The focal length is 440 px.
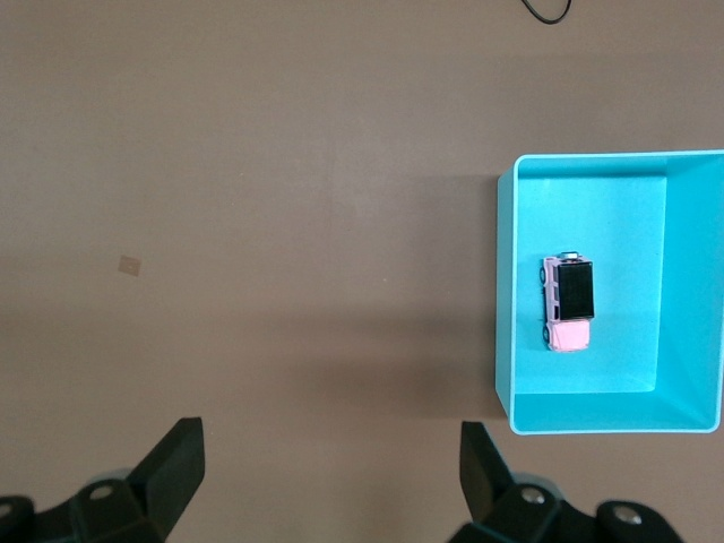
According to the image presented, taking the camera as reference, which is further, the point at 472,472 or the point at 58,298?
the point at 58,298

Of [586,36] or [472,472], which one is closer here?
[472,472]

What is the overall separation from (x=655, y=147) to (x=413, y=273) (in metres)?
0.355

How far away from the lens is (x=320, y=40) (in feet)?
1.849

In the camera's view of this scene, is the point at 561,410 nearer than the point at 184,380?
Yes

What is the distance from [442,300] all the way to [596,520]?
500mm

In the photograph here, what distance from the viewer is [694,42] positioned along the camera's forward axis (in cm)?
55.1

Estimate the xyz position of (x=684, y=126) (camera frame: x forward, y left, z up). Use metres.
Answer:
(0.562, -0.415, 0.191)

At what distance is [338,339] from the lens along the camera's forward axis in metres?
0.606

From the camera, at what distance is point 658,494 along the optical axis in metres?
0.615

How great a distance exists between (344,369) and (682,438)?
482 mm

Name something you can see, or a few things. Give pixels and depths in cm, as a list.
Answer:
- jeep [568,304]: 53.9 cm
- bin [503,295]: 53.8 cm

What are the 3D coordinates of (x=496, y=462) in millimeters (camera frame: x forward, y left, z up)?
(121, -36, -52)

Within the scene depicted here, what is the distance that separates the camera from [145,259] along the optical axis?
0.602m

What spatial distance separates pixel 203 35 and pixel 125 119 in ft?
0.500

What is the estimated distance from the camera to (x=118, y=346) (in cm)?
61.7

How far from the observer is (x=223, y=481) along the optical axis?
63.5 centimetres

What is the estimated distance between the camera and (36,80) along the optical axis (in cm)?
58.0
